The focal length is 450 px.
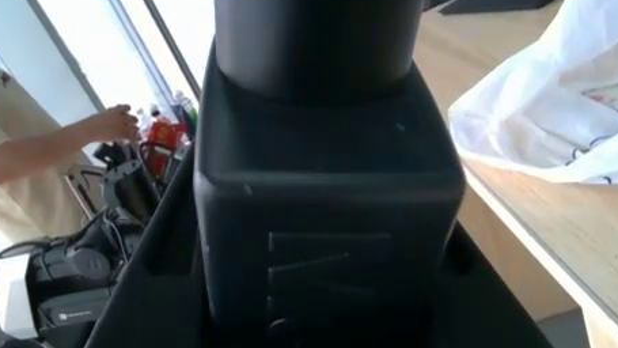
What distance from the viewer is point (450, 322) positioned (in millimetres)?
75

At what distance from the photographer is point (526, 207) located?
38.1 centimetres

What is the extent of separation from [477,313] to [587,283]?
0.907 feet

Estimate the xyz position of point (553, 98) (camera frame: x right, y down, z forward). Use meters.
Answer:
(0.247, -0.077, 0.485)

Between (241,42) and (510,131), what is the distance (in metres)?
0.446

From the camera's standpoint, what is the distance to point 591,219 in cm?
34.6

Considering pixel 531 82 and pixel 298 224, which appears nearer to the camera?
pixel 298 224

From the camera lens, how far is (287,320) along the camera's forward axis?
7.4cm

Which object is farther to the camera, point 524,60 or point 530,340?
point 524,60

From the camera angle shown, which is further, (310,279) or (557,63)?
(557,63)

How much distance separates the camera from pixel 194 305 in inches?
2.86

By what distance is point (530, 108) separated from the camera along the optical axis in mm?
479

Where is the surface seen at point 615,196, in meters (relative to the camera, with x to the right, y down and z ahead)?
(0.222, 0.016, 0.353)

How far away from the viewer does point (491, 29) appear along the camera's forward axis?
0.789 metres

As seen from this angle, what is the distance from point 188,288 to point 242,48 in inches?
1.61

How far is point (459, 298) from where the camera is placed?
80mm

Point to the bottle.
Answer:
[178, 108]

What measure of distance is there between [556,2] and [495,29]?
0.096m
